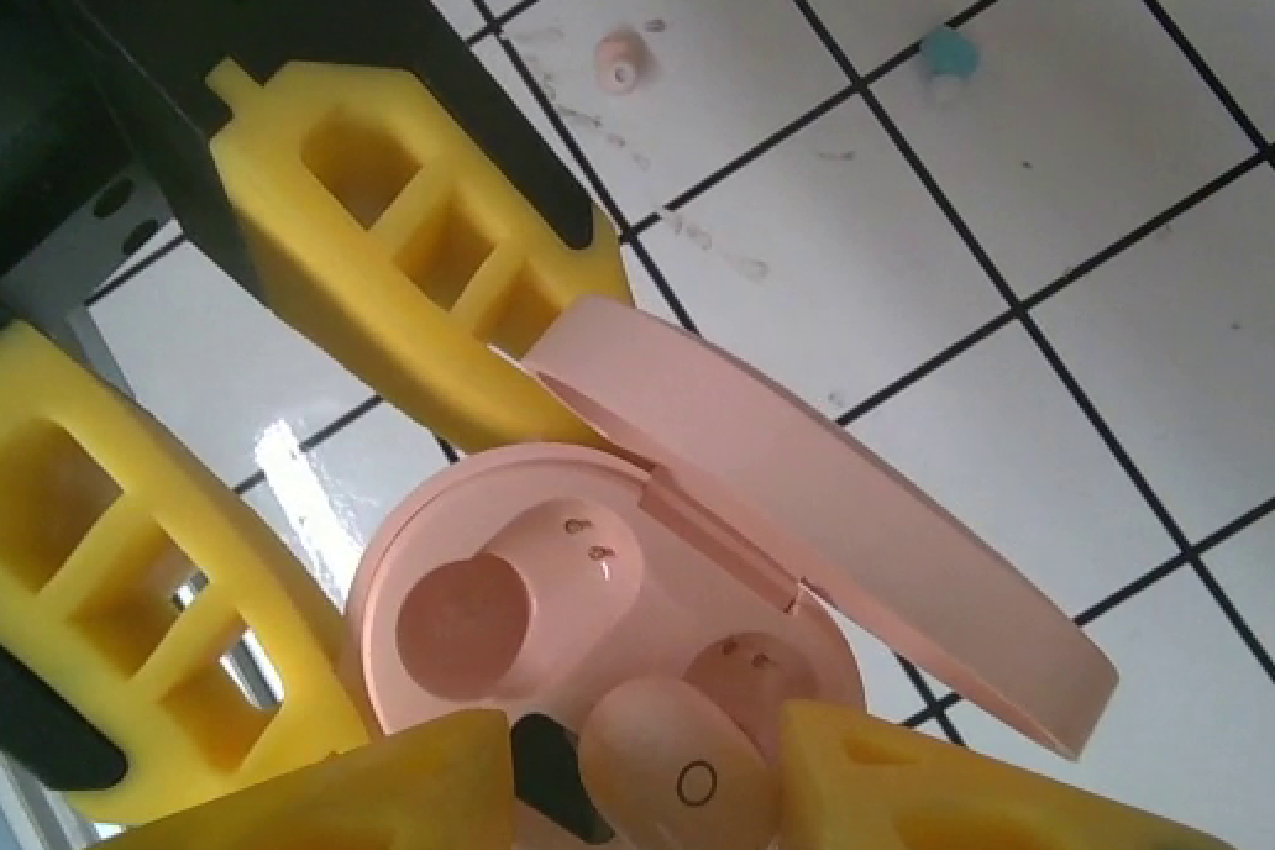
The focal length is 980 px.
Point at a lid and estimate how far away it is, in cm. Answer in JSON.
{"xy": [759, 460], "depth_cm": 7.1}
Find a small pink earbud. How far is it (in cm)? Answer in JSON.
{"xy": [678, 782], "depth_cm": 9.1}
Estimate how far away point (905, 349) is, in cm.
34.5
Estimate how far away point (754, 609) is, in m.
0.103
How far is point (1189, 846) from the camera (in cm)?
6.4
